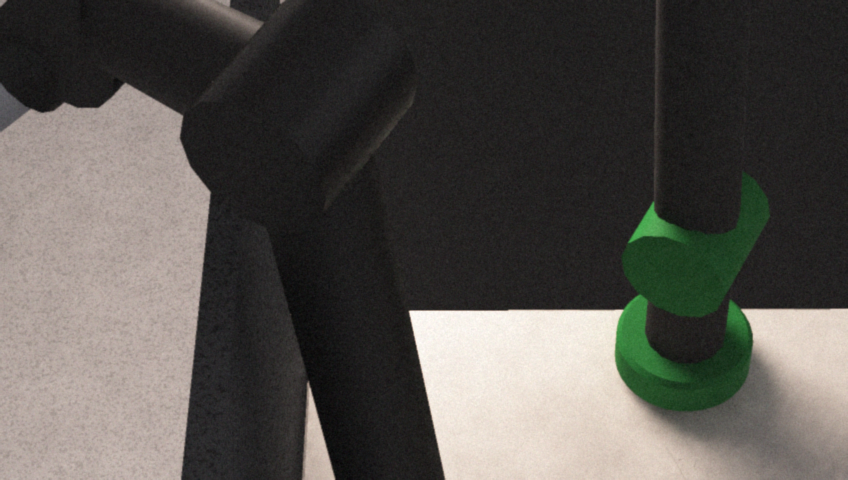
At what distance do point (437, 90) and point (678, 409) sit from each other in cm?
45.4

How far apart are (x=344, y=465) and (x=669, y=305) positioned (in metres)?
0.375

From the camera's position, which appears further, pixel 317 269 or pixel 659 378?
pixel 659 378

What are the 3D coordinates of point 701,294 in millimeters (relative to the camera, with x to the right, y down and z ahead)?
(199, 39, 1523)

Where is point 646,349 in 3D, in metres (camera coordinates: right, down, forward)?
(0.170, 0.084, 1.623)

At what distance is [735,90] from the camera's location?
1.413 metres

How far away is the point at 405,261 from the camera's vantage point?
2121 millimetres

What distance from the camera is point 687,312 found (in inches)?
60.81

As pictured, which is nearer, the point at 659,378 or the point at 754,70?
the point at 659,378

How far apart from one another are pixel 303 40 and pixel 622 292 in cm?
112.2

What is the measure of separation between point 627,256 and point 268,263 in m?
0.296

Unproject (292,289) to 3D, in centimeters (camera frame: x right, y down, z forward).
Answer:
(-7.2, 2.7, 116.2)

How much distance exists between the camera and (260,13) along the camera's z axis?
4.356 feet

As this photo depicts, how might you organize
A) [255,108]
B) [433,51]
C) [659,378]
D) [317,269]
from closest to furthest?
1. [255,108]
2. [317,269]
3. [659,378]
4. [433,51]

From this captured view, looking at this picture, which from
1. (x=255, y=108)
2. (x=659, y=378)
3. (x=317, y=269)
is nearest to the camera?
(x=255, y=108)

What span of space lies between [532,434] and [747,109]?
0.483 meters

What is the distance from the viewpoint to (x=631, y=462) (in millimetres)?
1596

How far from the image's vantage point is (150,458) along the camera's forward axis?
8.149 feet

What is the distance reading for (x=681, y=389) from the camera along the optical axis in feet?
5.256

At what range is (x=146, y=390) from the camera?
2.550 metres

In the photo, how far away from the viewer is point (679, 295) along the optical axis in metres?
1.535

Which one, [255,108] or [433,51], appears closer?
[255,108]

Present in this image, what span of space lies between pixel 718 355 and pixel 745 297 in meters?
0.550
